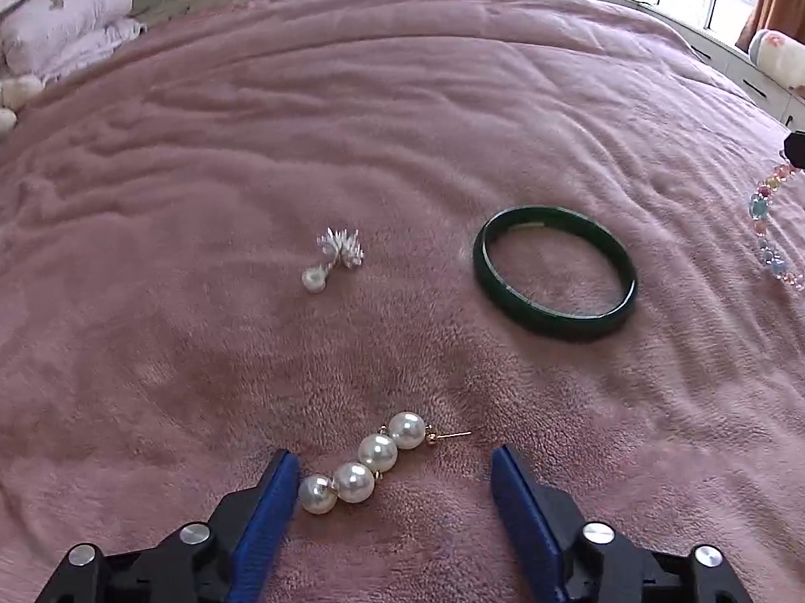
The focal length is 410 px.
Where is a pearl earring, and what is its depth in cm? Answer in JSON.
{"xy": [366, 471], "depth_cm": 11.1}
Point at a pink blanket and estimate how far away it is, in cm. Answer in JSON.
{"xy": [452, 119], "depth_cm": 24.1}
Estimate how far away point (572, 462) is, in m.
0.110
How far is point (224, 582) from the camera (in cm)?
6.5
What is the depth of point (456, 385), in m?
0.131
